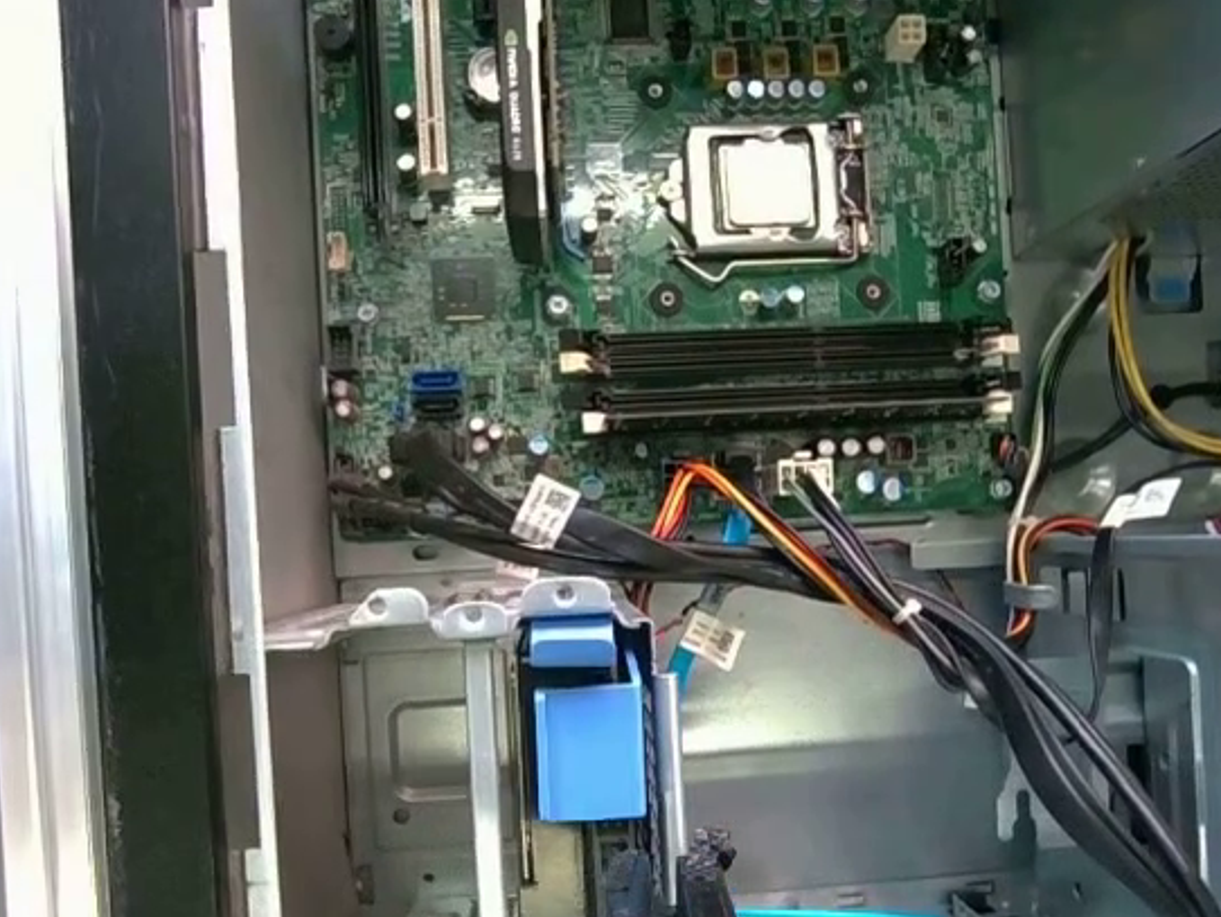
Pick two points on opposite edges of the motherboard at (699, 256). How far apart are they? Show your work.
Physical size: about 24.2 cm
Endpoints: (325, 256), (1001, 256)
Apparent size = 1001 - 325 = 676 px
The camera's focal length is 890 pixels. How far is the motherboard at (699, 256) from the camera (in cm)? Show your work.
Distance from the camera = focal length * physical size / apparent size = 890 * 24.2 / 676 = 31.9 cm
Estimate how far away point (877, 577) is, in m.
0.267
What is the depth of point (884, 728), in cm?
33.9
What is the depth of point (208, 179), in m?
0.159
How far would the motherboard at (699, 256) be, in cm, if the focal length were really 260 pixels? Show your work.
Distance from the camera = focal length * physical size / apparent size = 260 * 24.2 / 676 = 9.3 cm
